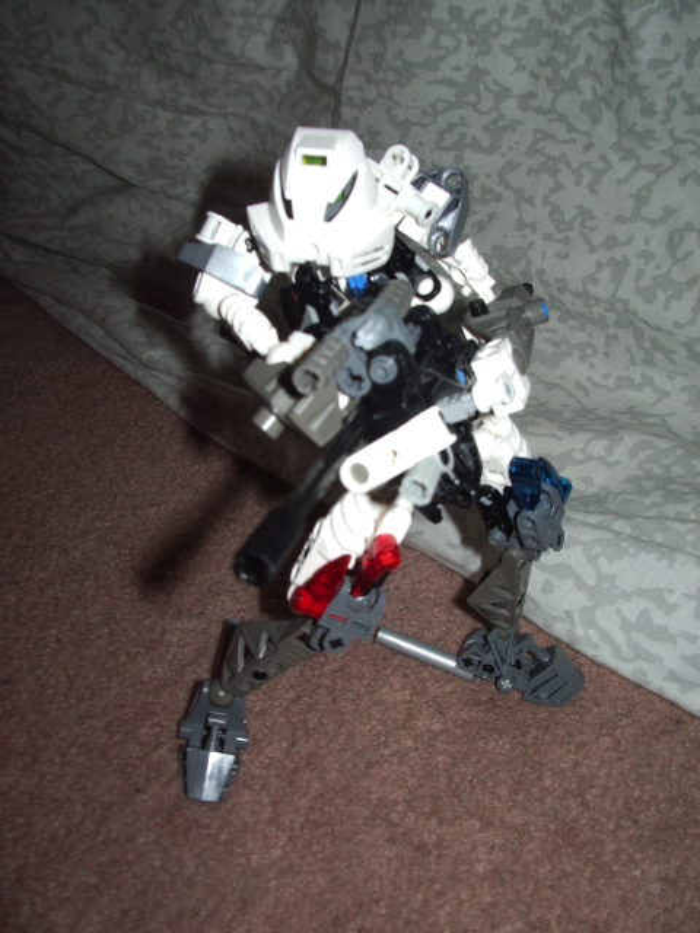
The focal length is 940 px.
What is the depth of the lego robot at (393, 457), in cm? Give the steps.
Edges: (346, 132), (198, 800)
Physical span ≈ 21.9 cm
Span in pixels = √((346 - 198)² + (800 - 132)²) = 684 px
Depth = focal length × physical span / span in pixels = 940 × 21.9 / 684 = 30.1 cm
